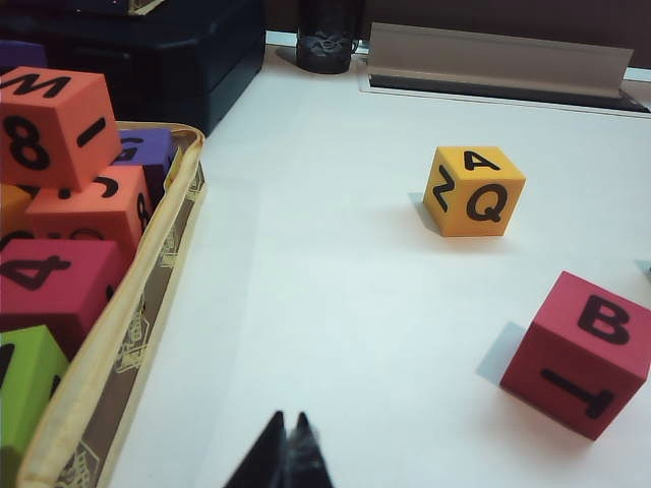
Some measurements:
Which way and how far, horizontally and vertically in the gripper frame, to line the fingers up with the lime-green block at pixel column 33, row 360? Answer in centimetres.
left 10.1 cm / down 3.9 cm

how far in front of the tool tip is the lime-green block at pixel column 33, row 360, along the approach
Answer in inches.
2.4 in

